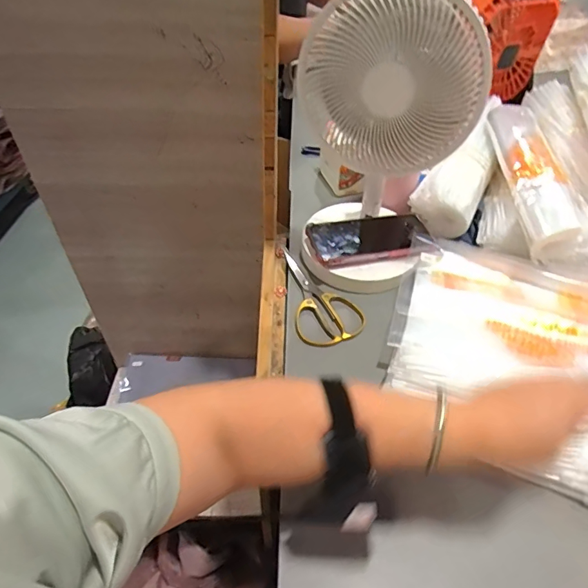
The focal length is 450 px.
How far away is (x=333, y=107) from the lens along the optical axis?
553 millimetres

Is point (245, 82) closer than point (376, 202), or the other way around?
point (245, 82)

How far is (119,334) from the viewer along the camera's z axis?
92.3cm

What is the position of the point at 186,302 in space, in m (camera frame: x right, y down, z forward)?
(-0.205, 0.019, 0.854)

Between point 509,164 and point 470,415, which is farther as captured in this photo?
point 509,164

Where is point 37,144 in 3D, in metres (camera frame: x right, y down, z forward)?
(-0.347, -0.199, 0.620)

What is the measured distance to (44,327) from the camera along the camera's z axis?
1441 mm

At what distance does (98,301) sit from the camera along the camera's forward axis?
0.862m

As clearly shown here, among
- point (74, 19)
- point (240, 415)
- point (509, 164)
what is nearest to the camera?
point (240, 415)

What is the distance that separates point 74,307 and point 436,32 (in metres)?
1.363

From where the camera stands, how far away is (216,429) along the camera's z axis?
31.3cm

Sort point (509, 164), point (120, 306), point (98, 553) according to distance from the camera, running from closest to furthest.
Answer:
point (98, 553) < point (509, 164) < point (120, 306)

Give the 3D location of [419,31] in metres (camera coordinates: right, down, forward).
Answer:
(0.121, -0.252, 0.449)

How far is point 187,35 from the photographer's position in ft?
1.734

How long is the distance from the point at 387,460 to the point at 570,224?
38.9cm

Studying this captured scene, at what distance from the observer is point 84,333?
1.228 meters

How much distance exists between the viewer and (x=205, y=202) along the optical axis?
69.8 centimetres

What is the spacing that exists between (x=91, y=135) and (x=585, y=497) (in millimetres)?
702

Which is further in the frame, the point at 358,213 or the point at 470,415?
the point at 358,213

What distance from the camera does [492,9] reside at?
68.8 centimetres

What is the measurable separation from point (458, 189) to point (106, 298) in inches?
25.22

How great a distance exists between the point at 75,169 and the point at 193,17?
270 millimetres

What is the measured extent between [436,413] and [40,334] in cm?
142.6
